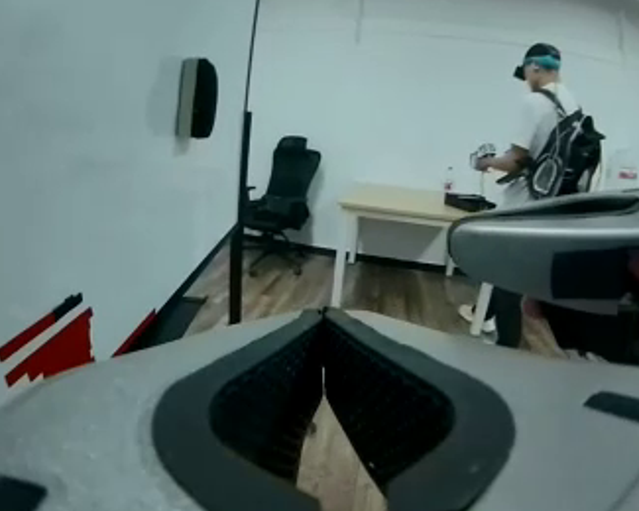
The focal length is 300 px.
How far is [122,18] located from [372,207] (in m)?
1.58

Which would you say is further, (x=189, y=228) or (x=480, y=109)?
(x=480, y=109)

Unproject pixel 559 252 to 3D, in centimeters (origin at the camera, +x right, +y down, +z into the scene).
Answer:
(8.4, 0.4, 9.1)

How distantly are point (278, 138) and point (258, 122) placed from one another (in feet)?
0.81

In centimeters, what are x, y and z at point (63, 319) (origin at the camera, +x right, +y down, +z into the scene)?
(-21.6, 7.0, 21.8)

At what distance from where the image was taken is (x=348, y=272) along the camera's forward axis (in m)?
2.58

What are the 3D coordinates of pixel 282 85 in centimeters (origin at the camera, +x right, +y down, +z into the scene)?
(-33.7, -149.3, 231.6)

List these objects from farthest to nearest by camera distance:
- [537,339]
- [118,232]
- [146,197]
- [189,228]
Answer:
[537,339] > [189,228] > [146,197] > [118,232]

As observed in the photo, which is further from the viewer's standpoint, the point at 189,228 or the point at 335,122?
the point at 335,122

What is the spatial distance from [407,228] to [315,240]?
0.85 m

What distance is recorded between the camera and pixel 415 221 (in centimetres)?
166.9

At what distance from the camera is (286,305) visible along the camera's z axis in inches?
80.43

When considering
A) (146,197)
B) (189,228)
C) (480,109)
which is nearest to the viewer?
(146,197)

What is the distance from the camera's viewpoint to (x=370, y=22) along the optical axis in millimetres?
1969

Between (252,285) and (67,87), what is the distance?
2097 millimetres

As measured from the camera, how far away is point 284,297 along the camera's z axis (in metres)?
2.12

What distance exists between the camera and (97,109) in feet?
0.66

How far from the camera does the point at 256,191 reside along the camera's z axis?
2.74m

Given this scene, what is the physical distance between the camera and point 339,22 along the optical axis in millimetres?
2013

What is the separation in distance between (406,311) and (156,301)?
6.298 feet

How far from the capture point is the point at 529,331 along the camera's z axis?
1.87 meters

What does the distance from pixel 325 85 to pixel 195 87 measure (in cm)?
228.8

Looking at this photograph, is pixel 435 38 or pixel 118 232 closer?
pixel 118 232
